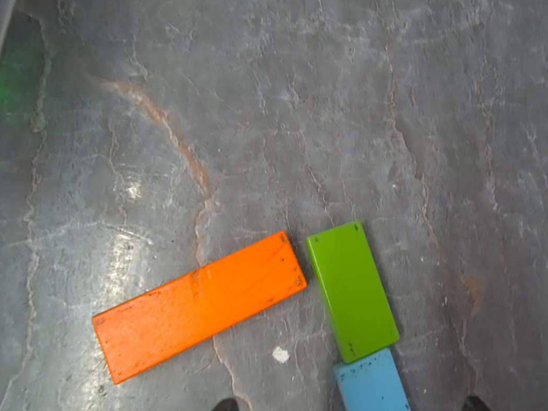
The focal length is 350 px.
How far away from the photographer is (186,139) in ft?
0.665

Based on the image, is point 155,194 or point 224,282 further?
point 155,194

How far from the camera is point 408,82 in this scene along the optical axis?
212 millimetres

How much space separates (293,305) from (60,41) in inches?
6.93

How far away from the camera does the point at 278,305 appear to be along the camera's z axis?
0.182m

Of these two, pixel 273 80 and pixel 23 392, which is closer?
pixel 23 392

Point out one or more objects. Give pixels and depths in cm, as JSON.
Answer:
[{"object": "green block", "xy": [352, 293], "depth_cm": 16.9}]

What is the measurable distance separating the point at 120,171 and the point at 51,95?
50 millimetres

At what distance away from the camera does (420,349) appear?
175 millimetres

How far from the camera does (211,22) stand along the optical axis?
0.220 meters

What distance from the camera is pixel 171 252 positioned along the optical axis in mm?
189

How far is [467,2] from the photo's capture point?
0.226 meters

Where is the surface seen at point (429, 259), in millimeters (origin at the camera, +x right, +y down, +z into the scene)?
(88, 28, 186)

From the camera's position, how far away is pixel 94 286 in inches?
7.32

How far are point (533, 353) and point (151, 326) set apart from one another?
201 mm

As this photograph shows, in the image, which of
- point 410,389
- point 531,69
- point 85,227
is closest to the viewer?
point 410,389

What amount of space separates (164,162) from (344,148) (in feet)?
0.314

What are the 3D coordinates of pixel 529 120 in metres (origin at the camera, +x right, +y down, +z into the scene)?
(0.168, -0.053, 0.205)
